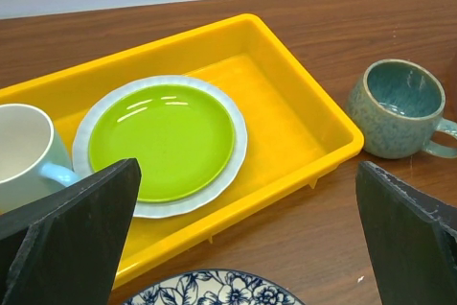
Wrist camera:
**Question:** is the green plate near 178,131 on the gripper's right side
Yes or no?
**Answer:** no

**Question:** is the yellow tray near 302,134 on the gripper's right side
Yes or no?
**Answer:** yes

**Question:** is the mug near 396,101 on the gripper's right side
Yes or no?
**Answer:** yes

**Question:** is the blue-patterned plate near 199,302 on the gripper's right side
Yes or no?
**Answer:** no

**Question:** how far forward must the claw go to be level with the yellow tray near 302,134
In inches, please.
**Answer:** 8.1 in

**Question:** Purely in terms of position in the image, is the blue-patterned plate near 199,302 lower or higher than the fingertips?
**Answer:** lower

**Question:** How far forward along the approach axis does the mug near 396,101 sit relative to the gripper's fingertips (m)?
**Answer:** 0.247 m

